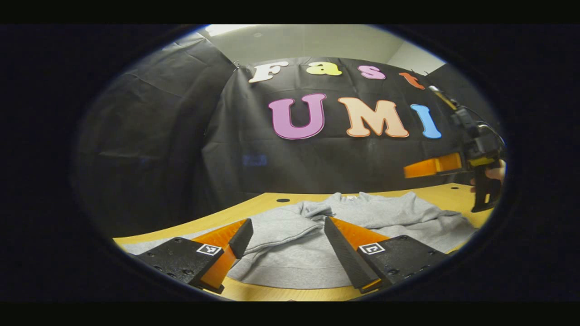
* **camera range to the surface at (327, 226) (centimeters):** 13.6
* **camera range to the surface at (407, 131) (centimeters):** 55.6
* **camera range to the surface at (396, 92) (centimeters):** 57.9
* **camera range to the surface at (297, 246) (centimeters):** 19.1
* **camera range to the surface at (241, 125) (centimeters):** 80.4
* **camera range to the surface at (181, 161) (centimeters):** 59.6
